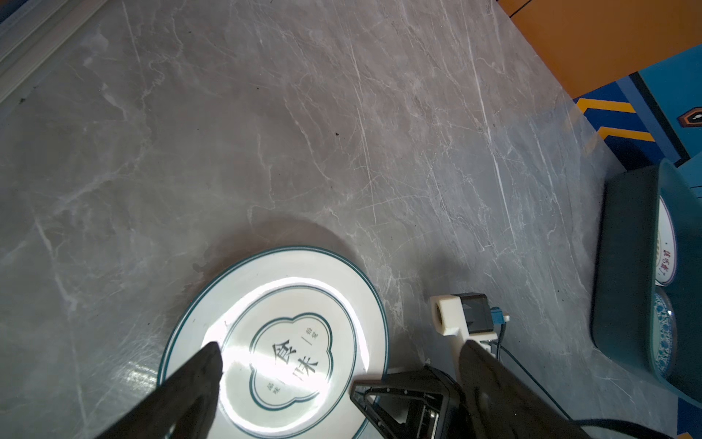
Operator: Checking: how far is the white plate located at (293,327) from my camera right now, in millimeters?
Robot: About 214 millimeters.
